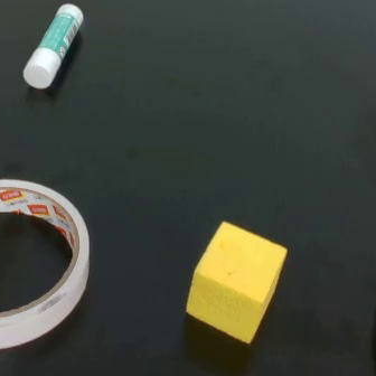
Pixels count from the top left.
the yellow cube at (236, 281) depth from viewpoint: 12.0 inches.
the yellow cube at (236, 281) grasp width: 1.4 inches.
